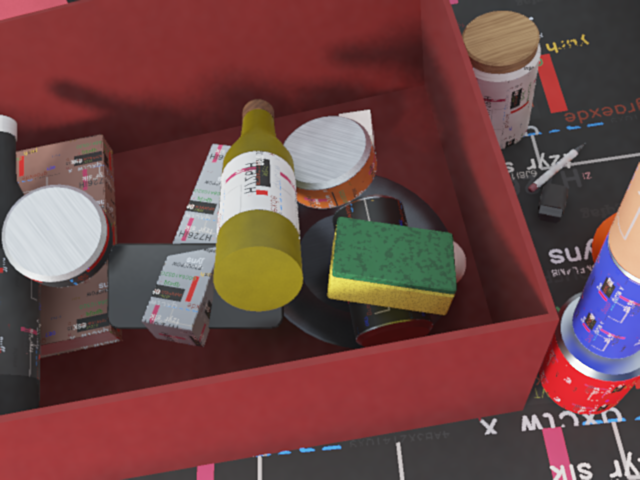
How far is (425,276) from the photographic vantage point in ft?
1.478

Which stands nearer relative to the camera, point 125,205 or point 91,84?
point 91,84

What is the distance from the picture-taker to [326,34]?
2.215 feet

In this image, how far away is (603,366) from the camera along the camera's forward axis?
46.5cm

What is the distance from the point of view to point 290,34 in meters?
0.669

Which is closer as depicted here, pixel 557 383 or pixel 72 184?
pixel 557 383

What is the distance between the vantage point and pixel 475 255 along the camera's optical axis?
62.8cm

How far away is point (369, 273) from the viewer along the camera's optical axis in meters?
0.446

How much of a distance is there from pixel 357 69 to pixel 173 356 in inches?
14.86

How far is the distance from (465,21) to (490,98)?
0.225m

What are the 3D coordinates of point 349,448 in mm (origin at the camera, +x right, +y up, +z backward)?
(27, -190, -577)

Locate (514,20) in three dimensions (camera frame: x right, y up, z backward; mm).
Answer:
(188, 212, -610)

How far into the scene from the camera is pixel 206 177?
60.3 cm

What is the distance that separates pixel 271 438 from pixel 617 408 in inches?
11.90

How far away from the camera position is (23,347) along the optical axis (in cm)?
53.2

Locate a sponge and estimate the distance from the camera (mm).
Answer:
(392,266), 453 mm

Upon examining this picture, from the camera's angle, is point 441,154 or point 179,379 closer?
point 179,379

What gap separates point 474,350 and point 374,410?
0.128 metres
